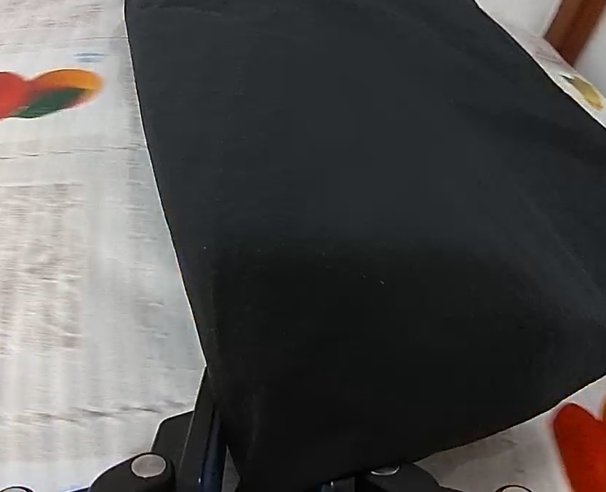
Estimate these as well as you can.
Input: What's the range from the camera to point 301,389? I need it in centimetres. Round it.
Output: 9 cm
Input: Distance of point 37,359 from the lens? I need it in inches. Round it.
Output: 5 in
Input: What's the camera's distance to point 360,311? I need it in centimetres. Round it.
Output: 10 cm
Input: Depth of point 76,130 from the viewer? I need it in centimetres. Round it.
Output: 20 cm
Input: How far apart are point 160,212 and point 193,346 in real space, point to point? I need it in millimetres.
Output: 62 mm
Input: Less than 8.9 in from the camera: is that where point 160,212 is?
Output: yes
